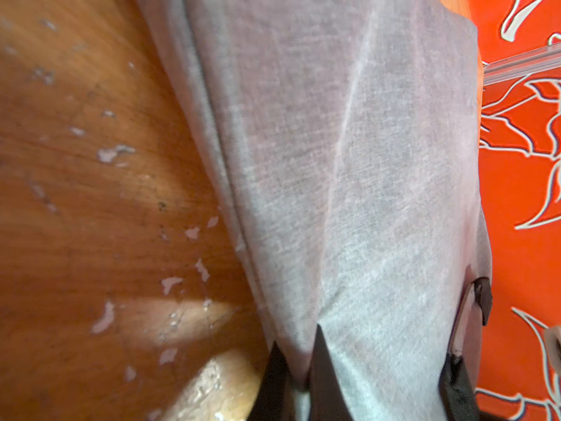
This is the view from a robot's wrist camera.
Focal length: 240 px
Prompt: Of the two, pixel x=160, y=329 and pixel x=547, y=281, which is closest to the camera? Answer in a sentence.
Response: Between pixel x=547, y=281 and pixel x=160, y=329, the nearer to the camera turns out to be pixel x=160, y=329.

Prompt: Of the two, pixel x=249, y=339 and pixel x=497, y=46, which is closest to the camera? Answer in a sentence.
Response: Between pixel x=497, y=46 and pixel x=249, y=339, the nearer to the camera turns out to be pixel x=249, y=339.

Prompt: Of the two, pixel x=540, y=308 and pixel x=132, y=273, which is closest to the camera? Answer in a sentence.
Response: Between pixel x=132, y=273 and pixel x=540, y=308, the nearer to the camera turns out to be pixel x=132, y=273.

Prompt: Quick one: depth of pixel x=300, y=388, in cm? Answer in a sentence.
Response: The depth of pixel x=300, y=388 is 7.8 cm.

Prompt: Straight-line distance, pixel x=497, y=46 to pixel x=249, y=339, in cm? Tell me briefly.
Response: Straight-line distance, pixel x=497, y=46 to pixel x=249, y=339: 75.8 cm.

